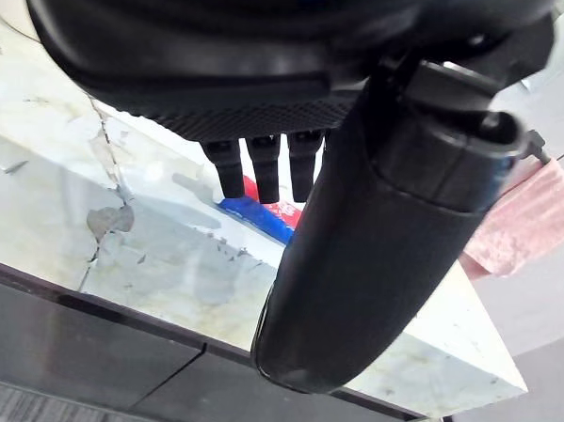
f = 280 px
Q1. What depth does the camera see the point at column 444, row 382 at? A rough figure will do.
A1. 31 cm

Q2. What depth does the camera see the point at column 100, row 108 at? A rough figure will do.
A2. 23 cm

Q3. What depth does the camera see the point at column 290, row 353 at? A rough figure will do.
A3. 8 cm

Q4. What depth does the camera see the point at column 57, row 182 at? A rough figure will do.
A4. 20 cm

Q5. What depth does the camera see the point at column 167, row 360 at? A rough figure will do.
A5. 34 cm

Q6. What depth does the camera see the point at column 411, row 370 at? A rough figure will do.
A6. 30 cm

